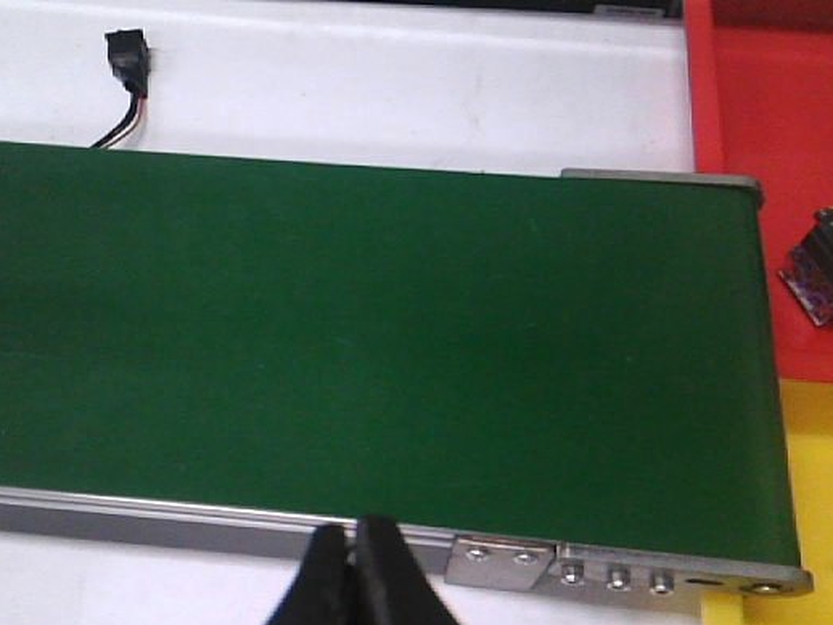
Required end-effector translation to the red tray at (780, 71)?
right by 0.224 m, up by 0.069 m and forward by 0.360 m
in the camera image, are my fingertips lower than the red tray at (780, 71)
yes
